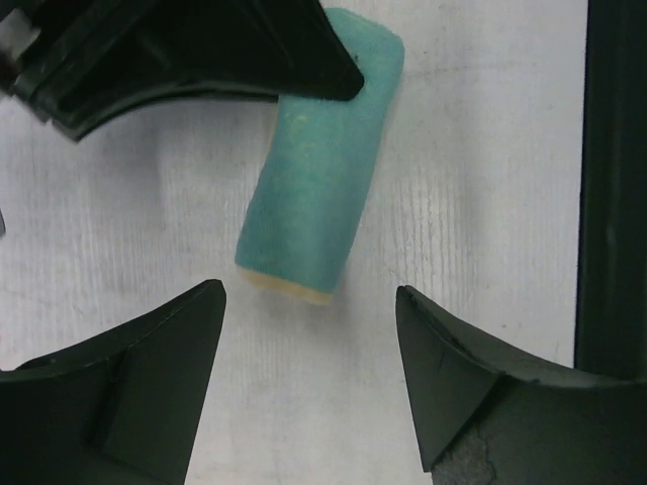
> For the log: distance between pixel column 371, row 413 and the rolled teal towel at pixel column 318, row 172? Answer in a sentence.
The 3D distance between pixel column 371, row 413 and the rolled teal towel at pixel column 318, row 172 comes to 0.149 meters.
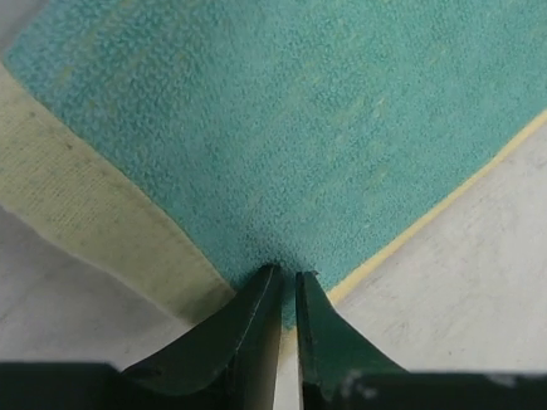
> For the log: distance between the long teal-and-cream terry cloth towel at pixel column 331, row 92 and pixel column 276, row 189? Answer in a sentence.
The 3D distance between the long teal-and-cream terry cloth towel at pixel column 331, row 92 and pixel column 276, row 189 comes to 0.029 meters.
